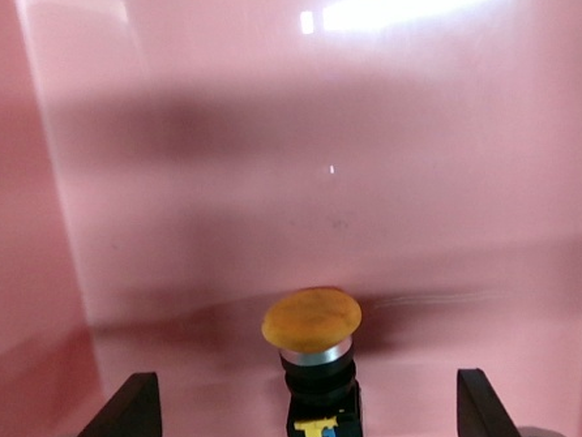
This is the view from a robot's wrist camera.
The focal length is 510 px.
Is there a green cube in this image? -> No.
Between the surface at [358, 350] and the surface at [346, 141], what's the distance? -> 93 millimeters.
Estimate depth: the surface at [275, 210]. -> 207 millimeters.
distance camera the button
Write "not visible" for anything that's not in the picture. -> 195 millimeters.
